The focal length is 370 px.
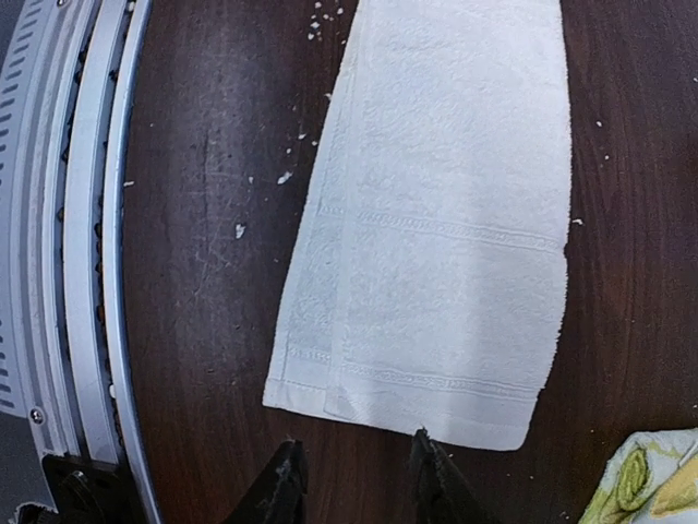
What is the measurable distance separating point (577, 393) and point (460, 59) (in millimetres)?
201

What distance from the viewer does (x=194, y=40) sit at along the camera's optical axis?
17.0 centimetres

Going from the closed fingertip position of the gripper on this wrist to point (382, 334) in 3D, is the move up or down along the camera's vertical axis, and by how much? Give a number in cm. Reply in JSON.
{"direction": "up", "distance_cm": 1.9}

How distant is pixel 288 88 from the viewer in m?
0.172

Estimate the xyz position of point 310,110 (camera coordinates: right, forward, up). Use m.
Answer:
(-0.022, 0.173, 0.074)

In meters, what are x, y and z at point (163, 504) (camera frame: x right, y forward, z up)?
(-0.113, 0.165, -0.145)

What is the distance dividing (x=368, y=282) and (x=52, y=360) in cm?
18.9

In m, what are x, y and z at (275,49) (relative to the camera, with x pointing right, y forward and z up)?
(-0.042, 0.172, 0.112)

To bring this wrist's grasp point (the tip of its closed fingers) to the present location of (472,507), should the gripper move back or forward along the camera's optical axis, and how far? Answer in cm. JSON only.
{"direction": "back", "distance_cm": 3.4}

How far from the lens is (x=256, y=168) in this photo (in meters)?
0.171

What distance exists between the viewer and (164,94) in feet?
0.553

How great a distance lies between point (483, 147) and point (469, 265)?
0.061 metres

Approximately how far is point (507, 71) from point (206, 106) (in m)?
0.165

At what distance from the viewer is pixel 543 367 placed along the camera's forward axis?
17.7 cm

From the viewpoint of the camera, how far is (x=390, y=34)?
0.574 ft

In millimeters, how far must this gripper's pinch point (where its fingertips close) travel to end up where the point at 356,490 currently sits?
106

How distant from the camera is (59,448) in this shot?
0.157 metres

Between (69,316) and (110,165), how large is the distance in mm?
87

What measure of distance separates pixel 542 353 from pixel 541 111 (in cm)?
13.3

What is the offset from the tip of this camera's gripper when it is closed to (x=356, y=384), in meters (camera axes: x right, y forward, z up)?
(-0.001, 0.080, -0.006)

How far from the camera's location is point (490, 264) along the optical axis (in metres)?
0.176

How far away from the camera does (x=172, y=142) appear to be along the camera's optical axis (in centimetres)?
16.9
